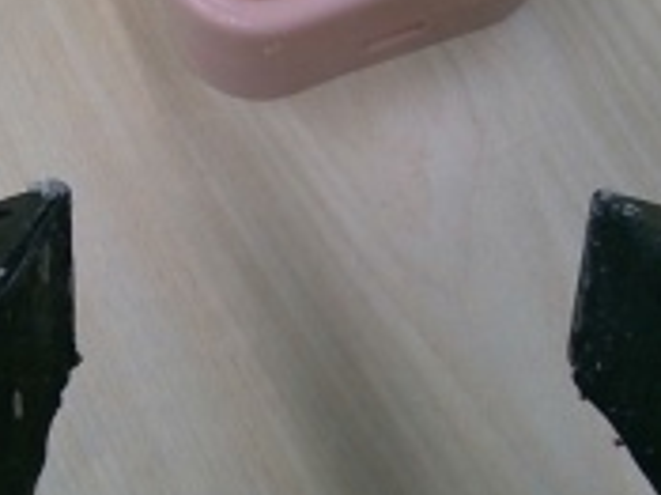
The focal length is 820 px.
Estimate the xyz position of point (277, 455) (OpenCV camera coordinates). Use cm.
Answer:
(-1.1, 4.2, 17.2)

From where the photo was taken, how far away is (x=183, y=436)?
6.74 inches

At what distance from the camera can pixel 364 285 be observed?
0.178 meters

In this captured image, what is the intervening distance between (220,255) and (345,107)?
4.3cm

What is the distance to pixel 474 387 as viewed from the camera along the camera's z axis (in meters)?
0.177

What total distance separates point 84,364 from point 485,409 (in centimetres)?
8.4

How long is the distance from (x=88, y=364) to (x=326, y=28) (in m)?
0.085

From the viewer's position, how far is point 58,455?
0.554 ft

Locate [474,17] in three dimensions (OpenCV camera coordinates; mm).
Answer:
(31, -51, 181)

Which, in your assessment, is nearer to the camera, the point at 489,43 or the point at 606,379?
the point at 606,379

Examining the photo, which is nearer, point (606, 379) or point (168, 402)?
point (606, 379)

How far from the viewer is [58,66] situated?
181 mm

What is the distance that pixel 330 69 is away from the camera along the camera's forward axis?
17.8cm

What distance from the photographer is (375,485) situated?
173 mm

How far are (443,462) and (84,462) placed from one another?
0.241 ft

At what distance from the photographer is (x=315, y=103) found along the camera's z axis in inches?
7.23

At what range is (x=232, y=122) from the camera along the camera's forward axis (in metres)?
0.182

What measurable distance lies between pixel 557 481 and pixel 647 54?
0.313 feet

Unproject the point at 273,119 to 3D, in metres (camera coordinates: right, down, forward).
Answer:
(-0.013, -0.029, 0.182)
